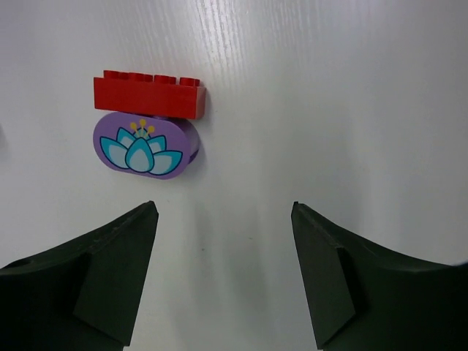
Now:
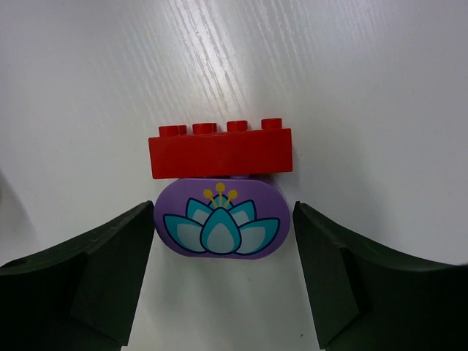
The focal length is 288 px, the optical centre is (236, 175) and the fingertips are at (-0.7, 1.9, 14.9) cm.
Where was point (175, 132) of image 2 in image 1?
[116, 76]
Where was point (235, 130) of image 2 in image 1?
[158, 82]
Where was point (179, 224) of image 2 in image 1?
[111, 145]
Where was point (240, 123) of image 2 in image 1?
[164, 77]
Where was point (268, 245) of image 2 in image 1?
[173, 170]
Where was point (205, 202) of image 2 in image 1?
[131, 132]
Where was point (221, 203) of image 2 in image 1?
[142, 134]
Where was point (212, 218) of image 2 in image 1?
[135, 144]
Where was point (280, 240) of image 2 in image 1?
[182, 168]
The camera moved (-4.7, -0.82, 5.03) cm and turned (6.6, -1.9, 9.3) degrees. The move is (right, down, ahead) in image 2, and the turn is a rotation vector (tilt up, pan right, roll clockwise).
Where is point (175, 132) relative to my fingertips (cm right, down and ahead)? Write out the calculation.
Same point in image 1: (116, 76)
Lens distortion: small
Corrected for the turn = (116, 76) rotated by (-6.6, 1.9, -9.3) degrees = (119, 132)
Shift in x = 119 − 175 = -56 px
Pixels from centre = 119 − 236 = -117 px
Depth = (focal length × move right − pixels from centre × move ahead) ÷ shift = (288 × (-4.7) − (-117) × 5.03) ÷ (-56) = (-1353.6 − (-588.51)) ÷ (-56) = -765.09 ÷ (-56) = 13.7 cm
Right of the camera = (x − centre x) × depth ÷ focal length = (175 − 236) × 13.7 ÷ 288 = -2.9 cm
Down from the camera = (y − centre y) × depth ÷ focal length = (132 − 175) × 13.7 ÷ 288 = -2.0 cm
Offset = (right, down, depth) − fingertips = (-2.9, -2.0, 13.7) − (-0.7, 1.9, 14.9) = (-2.2, -3.9, -1.2) cm
Between the fingers? no
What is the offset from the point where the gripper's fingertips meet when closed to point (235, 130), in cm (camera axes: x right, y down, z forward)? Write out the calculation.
Same point in image 1: (158, 82)
Lens distortion: small
Corrected for the turn = (158, 82) rotated by (-6.6, 1.9, -9.3) degrees = (159, 130)
Shift in x = 159 − 235 = -76 px
Pixels from centre = 159 − 236 = -77 px
Depth = (focal length × move right − pixels from centre × move ahead) ÷ shift = (288 × (-4.7) − (-77) × 5.03) ÷ (-76) = (-1353.6 − (-387.31)) ÷ (-76) = -966.29 ÷ (-76) = 12.7 cm
Right of the camera = (x − centre x) × depth ÷ focal length = (235 − 236) × 12.7 ÷ 288 = 0.0 cm
Down from the camera = (y − centre y) × depth ÷ focal length = (130 − 175) × 12.7 ÷ 288 = -2.0 cm
Offset = (right, down, depth) − fingertips = (0.0, -2.0, 12.7) − (-0.7, 1.9, 14.9) = (0.7, -3.9, -2.2) cm
Between the fingers? no
